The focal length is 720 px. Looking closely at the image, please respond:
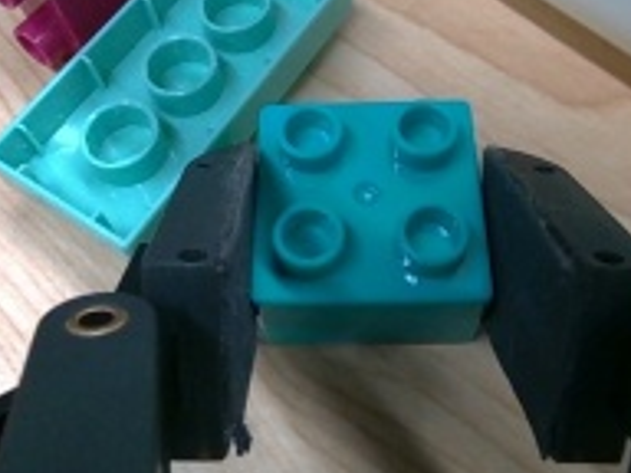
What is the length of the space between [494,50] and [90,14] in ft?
0.245

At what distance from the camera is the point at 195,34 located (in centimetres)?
12.7

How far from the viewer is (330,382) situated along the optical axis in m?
0.108

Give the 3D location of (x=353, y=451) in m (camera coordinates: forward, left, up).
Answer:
(0.104, -0.005, -0.030)

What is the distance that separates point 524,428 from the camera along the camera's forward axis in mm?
103

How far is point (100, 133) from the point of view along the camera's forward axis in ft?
0.386

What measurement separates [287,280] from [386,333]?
0.024m

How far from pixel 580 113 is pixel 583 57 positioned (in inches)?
0.49

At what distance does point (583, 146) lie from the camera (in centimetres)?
12.1

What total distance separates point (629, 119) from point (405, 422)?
2.55 inches

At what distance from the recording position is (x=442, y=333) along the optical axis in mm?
104

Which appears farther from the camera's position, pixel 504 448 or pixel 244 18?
pixel 244 18

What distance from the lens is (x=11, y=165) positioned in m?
0.117

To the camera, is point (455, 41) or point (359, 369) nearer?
point (359, 369)

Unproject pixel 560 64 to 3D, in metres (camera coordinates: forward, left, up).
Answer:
(0.128, -0.045, 0.032)

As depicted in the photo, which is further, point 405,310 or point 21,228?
point 21,228

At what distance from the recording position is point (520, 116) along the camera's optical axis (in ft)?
0.409

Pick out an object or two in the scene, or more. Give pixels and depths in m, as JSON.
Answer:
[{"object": "small teal square plastic brick", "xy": [369, 221], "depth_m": 0.086}]
